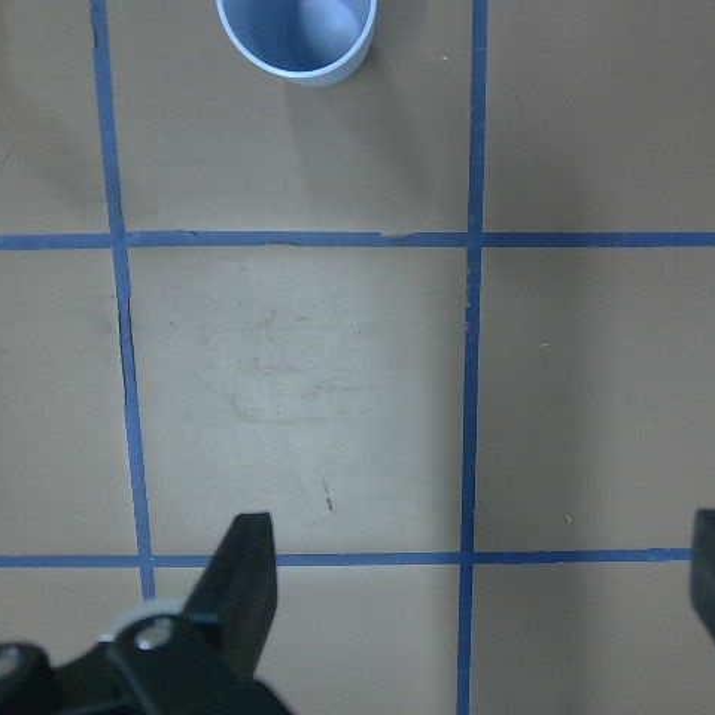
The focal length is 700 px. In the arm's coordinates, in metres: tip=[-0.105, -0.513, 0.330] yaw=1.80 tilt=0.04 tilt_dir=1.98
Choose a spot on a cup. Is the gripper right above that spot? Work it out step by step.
Cup: pixel (312, 43)
Going straight down, the gripper lands at: (438, 317)
Error right in the picture ~ -0.078 m
Error up in the picture ~ 0.177 m
Picture right, in the arm's axes = (cos(yaw), sin(yaw)) = (cos(1.80), sin(1.80)) = (-0.227, 0.974)
Picture up, in the arm's axes = (-sin(yaw), cos(yaw)) = (-0.974, -0.227)
Move = error right * picture right + error up * picture up = -0.078 * (-0.227, 0.974) + 0.177 * (-0.974, -0.227) = (-0.155, -0.116) m
Goal = tip + move = (-0.105, -0.513) + (-0.155, -0.116) = (-0.260, -0.629) m
Distance to move = sqrt((-0.155)**2 + (-0.116)**2) = 0.194 m
Lined up (within 0.02 m)? 0.194 >= 0.02, so no
